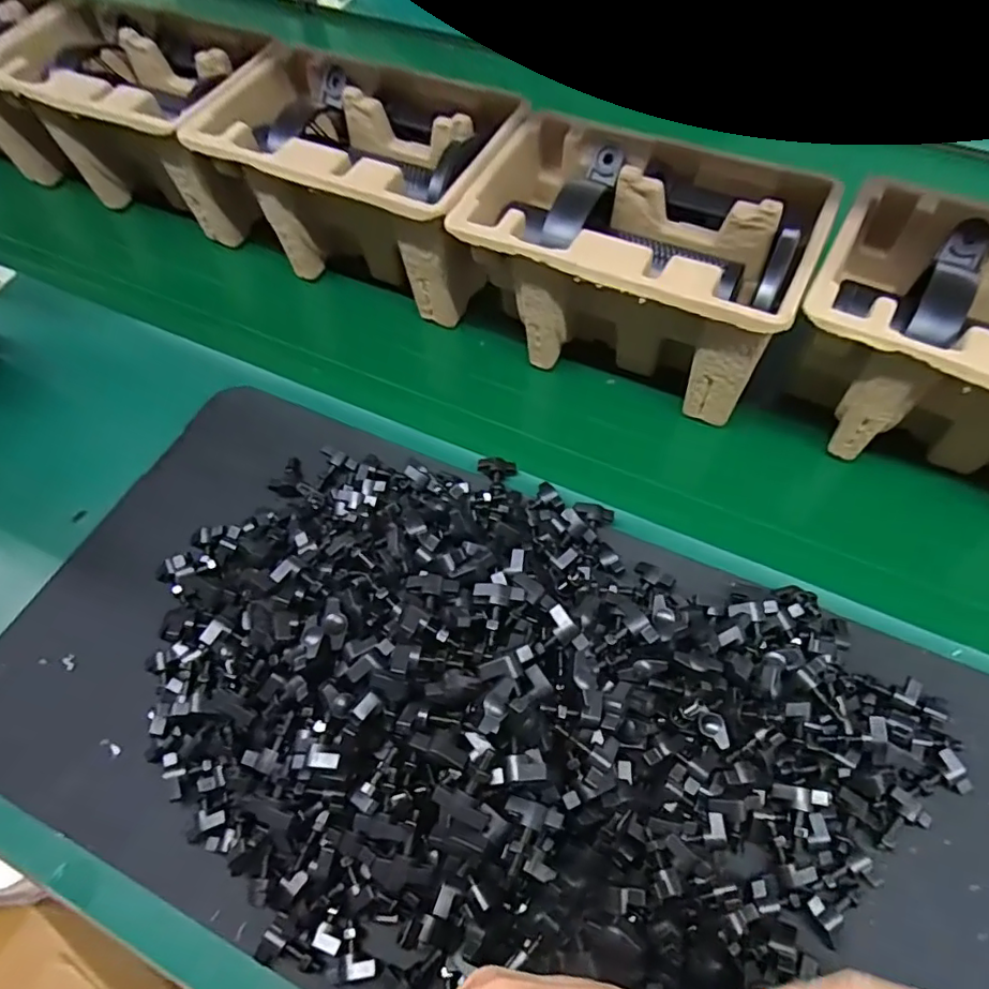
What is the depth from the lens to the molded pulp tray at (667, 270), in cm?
43.0
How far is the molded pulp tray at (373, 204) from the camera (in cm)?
48.4
